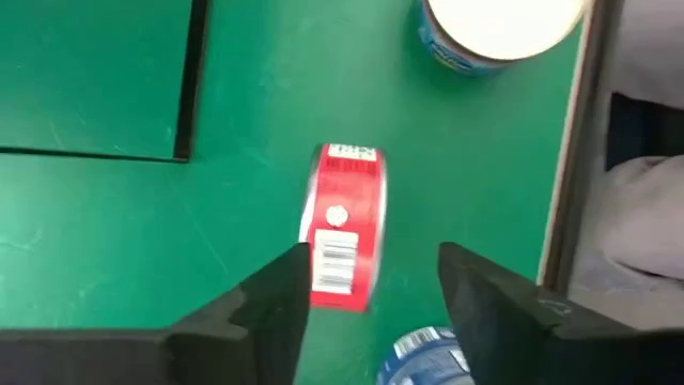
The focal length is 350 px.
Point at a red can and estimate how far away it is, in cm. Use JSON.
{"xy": [344, 227], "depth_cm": 13.9}
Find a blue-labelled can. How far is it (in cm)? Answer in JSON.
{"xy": [428, 358], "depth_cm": 19.5}
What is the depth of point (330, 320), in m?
0.228
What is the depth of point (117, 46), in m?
0.211
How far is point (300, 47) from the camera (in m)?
0.215
